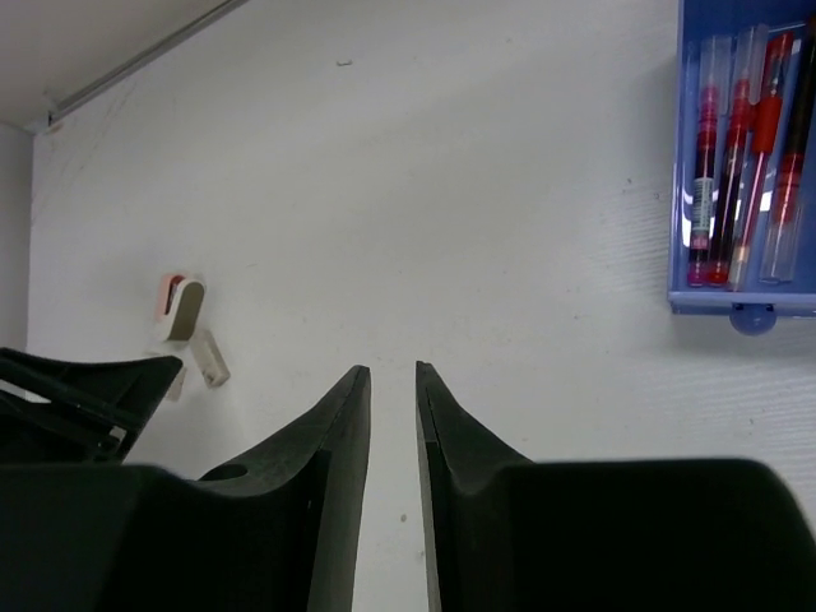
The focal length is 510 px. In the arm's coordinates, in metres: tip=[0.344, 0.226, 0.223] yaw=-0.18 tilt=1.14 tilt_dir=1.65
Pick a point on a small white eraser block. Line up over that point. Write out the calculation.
Small white eraser block: at (205, 351)
Going straight down, the gripper lands at: (557, 391)
Offset right in the image ≈ -0.312 m
Offset up in the image ≈ 0.046 m
Image right, in the arm's axes = (cos(yaw), sin(yaw)) = (cos(-0.18), sin(-0.18)) = (0.984, -0.179)
Image up, in the arm's axes = (-sin(yaw), cos(yaw)) = (0.179, 0.984)
Move = offset right · image right + offset up · image up = -0.312 · (0.984, -0.179) + 0.046 · (0.179, 0.984) = (-0.299, 0.101) m
Target = tip + move = (0.344, 0.226) + (-0.299, 0.101) = (0.045, 0.327) m
Length of the move = √((-0.299)² + 0.101²) = 0.316 m
Already lined up (within 0.02 m)? 0.316 ≥ 0.02, so no
